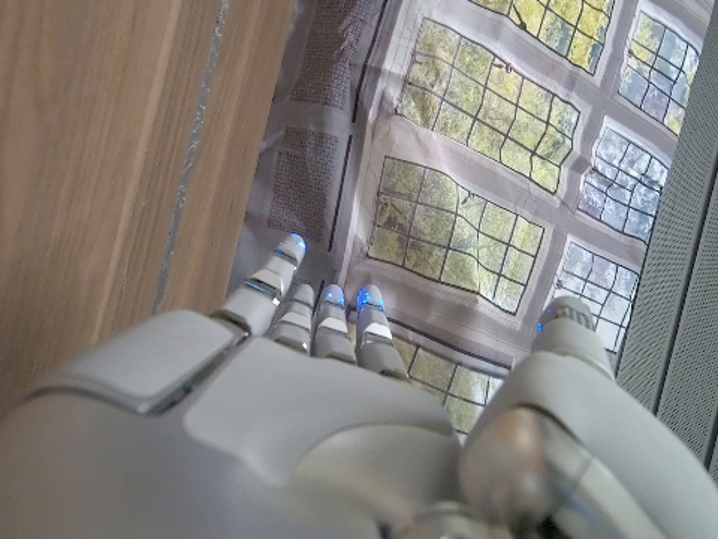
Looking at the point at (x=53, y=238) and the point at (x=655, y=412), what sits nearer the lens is the point at (x=53, y=238).
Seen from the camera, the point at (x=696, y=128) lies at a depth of 1.24m.
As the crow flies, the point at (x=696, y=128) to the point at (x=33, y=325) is 1.90m.
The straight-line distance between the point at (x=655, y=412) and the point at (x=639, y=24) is 1.26m.
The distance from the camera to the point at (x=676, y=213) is 1.27m.
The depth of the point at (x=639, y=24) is 0.65m.
